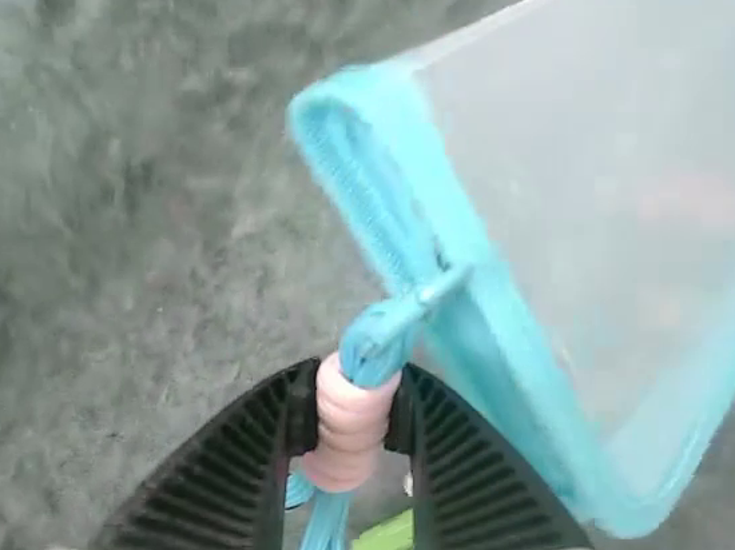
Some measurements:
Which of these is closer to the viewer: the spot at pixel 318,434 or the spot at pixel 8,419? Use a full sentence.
Measured from the camera, the closer of the spot at pixel 318,434 and the spot at pixel 8,419 is the spot at pixel 318,434.

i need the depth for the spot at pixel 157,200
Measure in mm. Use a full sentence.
The scene depth at the spot at pixel 157,200 is 226 millimeters.

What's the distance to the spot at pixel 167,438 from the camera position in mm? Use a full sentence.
Along the camera's viewing axis, the spot at pixel 167,438 is 232 millimeters out.

